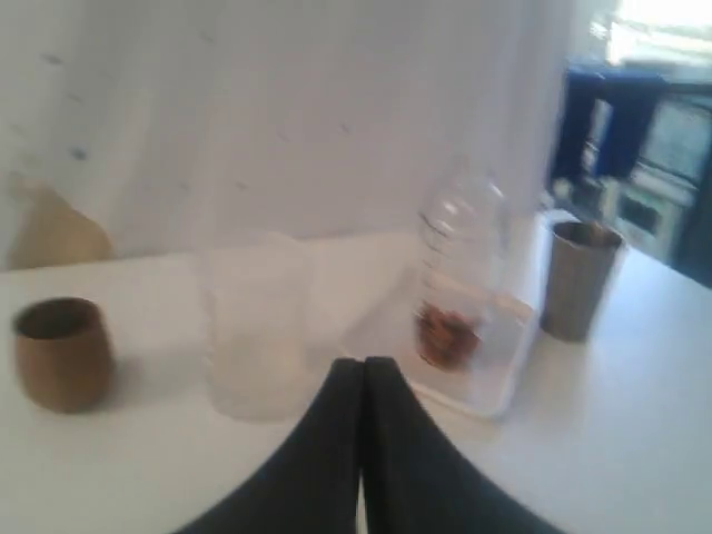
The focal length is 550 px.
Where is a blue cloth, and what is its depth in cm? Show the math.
Location: (634, 94)
Edges: (625, 179), (634, 71)
Apparent size = sqrt((634 - 625)^2 + (179 - 71)^2) = 108 px
Physical size ≈ 32.8 cm
Depth = focal length * physical size / apparent size = 550 * 32.8 / 108 = 167.0 cm
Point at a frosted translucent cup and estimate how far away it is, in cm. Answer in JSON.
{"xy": [253, 280], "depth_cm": 43.2}
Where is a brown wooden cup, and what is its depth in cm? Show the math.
Location: (62, 347)
Edges: (52, 299), (74, 411)
Apparent size = sqrt((74 - 52)^2 + (411 - 299)^2) = 114 px
Physical size ≈ 9.9 cm
Depth = focal length * physical size / apparent size = 550 * 9.9 / 114 = 47.8 cm
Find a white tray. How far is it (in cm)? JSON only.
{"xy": [478, 389], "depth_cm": 54.3}
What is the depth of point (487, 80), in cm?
84.7
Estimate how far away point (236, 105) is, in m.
0.669
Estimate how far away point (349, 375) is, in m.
0.105
